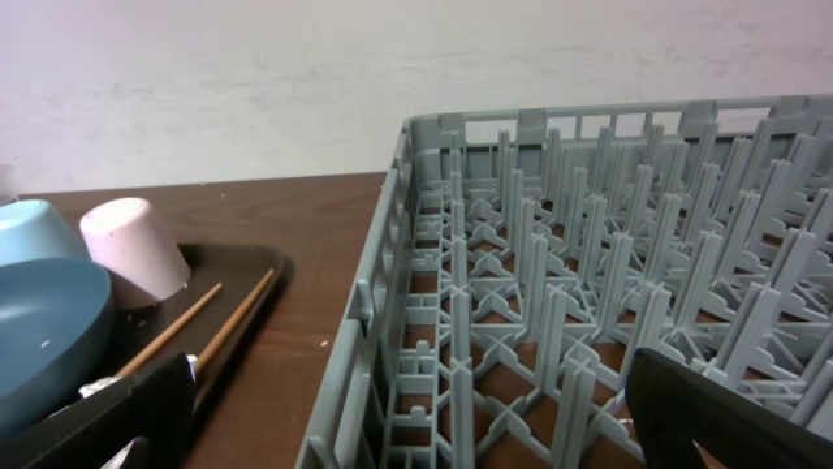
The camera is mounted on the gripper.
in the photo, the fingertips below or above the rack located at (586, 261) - below
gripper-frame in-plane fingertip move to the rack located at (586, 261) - right 5.6 inches; down 3.7 inches
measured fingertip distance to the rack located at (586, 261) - 11.5 inches
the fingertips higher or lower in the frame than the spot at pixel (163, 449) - higher
